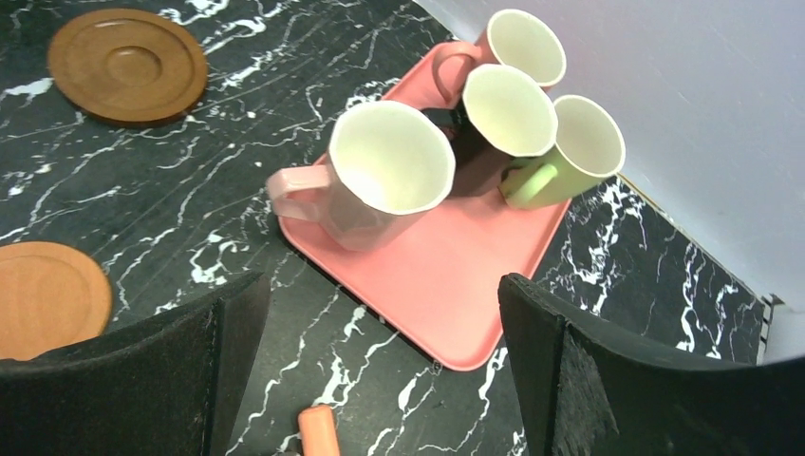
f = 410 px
Query: Rotate the picture 90 degrees clockwise: which edge, top or bottom, is the brown coaster @ <126, 62> now closer to?
a. top
b. bottom
Result: a
Query: Judging by the camera image, is 'the gripper is not to the right of the pink cup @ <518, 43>' true or false?
a. false
b. true
Result: b
